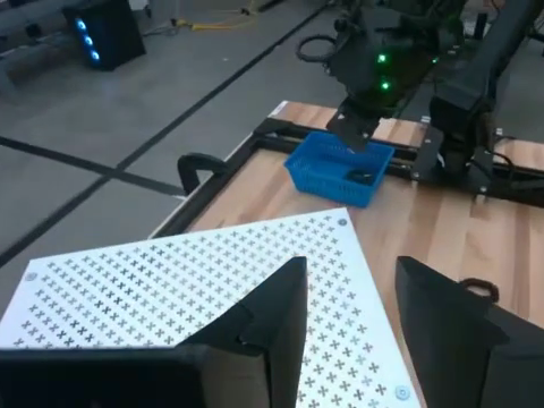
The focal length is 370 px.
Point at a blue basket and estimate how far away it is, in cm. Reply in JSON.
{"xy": [321, 163], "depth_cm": 67.6}
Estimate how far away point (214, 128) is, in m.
2.527
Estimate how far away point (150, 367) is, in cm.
3.5
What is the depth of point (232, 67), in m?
3.272
